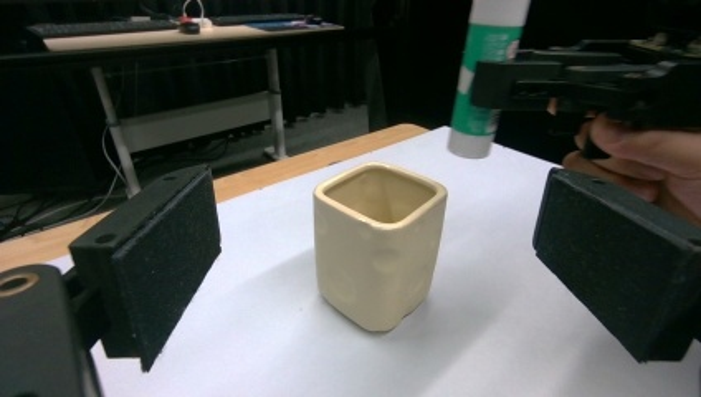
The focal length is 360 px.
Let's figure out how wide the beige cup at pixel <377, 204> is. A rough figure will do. 10 centimetres
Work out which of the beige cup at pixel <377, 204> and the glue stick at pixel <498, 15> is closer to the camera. the glue stick
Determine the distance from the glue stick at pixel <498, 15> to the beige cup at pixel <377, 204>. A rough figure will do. 18 centimetres
